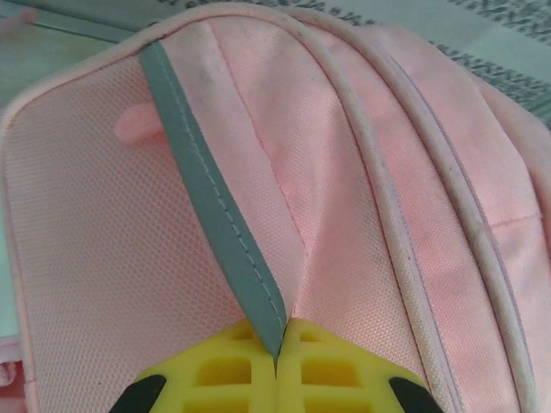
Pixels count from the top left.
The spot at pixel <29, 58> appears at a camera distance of 384 millimetres.
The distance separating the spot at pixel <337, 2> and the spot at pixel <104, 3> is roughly 290 millimetres.
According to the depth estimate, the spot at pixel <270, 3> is 453 millimetres from the camera.
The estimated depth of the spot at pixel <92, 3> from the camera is 424 millimetres.
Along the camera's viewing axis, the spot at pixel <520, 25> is 537 millimetres out.
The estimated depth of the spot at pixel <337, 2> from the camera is 464 millimetres.
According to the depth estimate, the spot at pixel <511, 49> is 588 millimetres from the camera.
